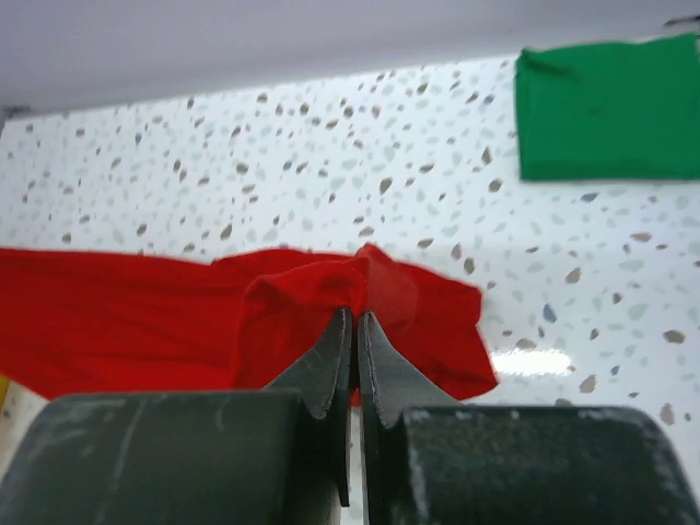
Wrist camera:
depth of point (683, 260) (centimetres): 46.8
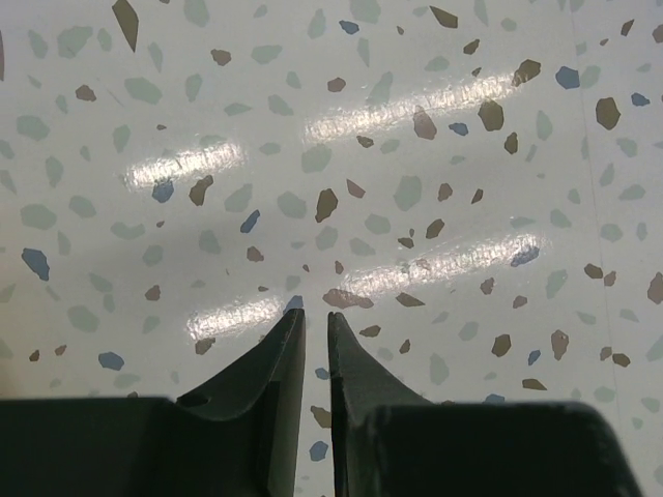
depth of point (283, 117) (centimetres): 23.0
